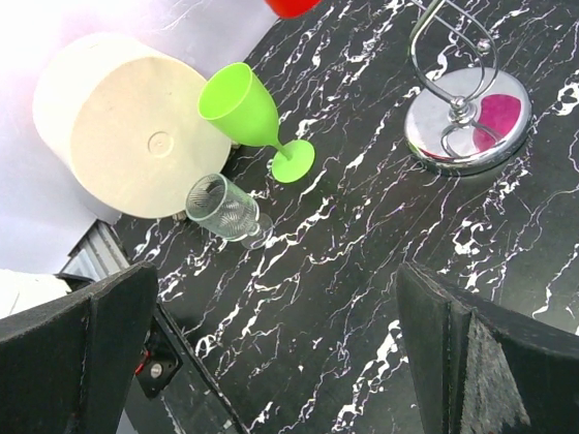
Could you check which is nearer to the camera, the surface at 58,0 or the surface at 240,360? Tell me briefly.
The surface at 240,360, I think.
Could you check which is nearer to the camera, the surface at 182,410 or the surface at 196,240? Tell me briefly.
The surface at 182,410, I think.
Could you check which is nearer to the camera, the surface at 328,368 or the surface at 408,87? Tell me briefly.
The surface at 328,368, I think.
